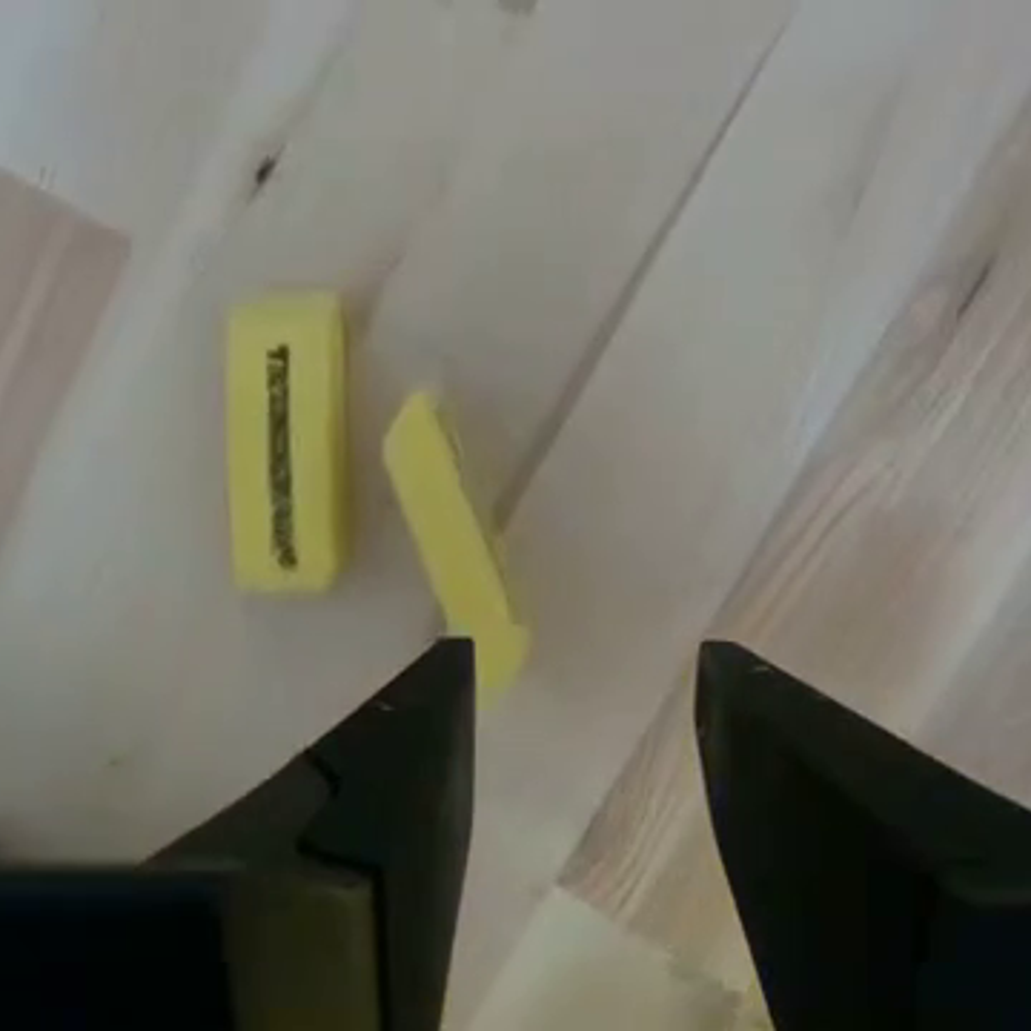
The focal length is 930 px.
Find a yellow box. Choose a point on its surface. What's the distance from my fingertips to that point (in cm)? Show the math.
Where the fingertips would meet: at (590, 678), depth ≈ 10.9 cm
Yellow box: at (284, 353), depth ≈ 17.7 cm
Forward = object depth − fingertip depth = 17.7 − 10.9 = 6.8 cm
Right of the fingertips ≈ -5.1 cm
Down from the fingertips ≈ -5.0 cm
Total distance = √(forward² + right² + down²) = √(6.8² + (-5.1)² + (-5.0)²) = 9.9 cm
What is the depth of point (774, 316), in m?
0.17
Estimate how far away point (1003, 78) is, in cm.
16.7
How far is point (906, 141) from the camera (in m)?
0.17
